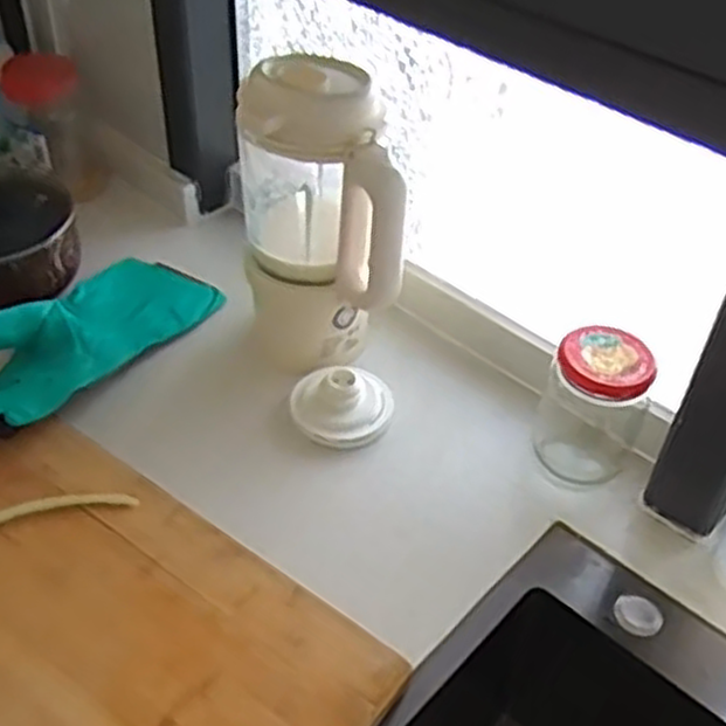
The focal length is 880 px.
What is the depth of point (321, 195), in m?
0.747
